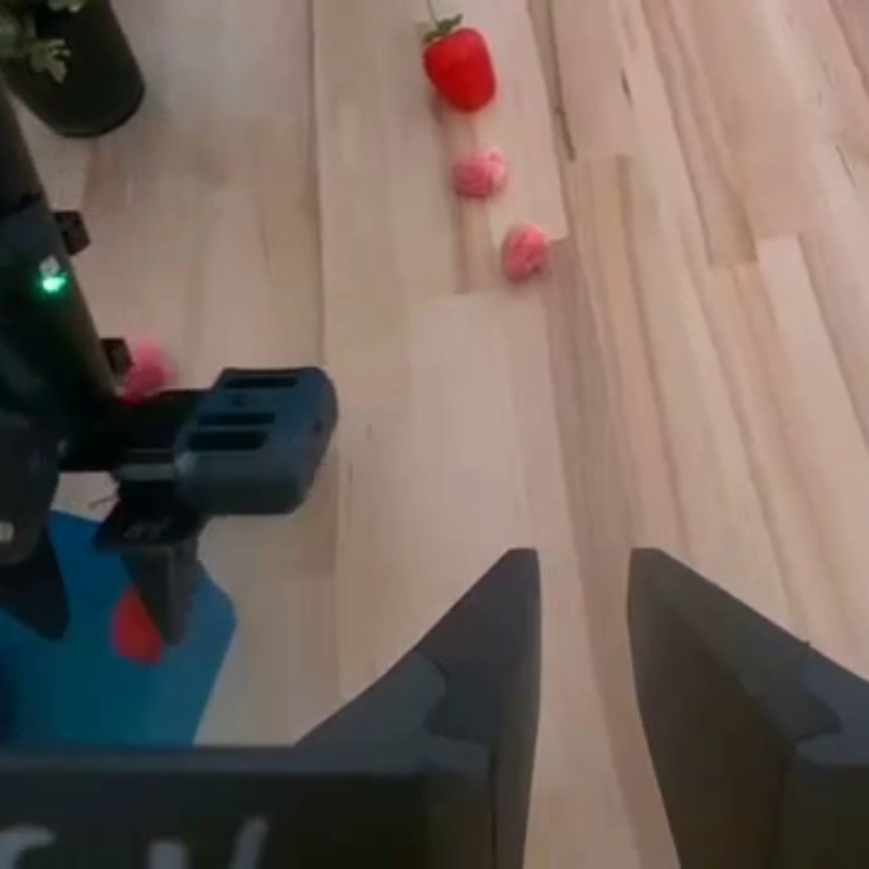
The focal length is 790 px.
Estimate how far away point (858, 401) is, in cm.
38.2
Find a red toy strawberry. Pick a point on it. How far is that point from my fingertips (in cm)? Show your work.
Where the fingertips would meet: pixel (594, 571), depth ≈ 10.9 cm
Red toy strawberry: pixel (459, 63), depth ≈ 44.0 cm
Forward = object depth - fingertip depth = 44.0 - 10.9 = 33.1 cm
Right of the fingertips ≈ -4.4 cm
Down from the fingertips ≈ -22.9 cm
Distance = √(forward² + right² + down²) = √(33.1² + (-4.4)² + (-22.9)²) = 40.5 cm
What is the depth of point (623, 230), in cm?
42.6
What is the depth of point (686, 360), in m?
0.395
